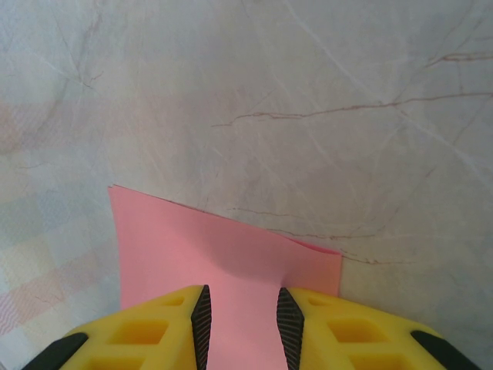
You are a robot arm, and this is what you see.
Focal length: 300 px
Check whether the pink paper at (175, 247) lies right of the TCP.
No.
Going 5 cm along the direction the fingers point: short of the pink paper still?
No.
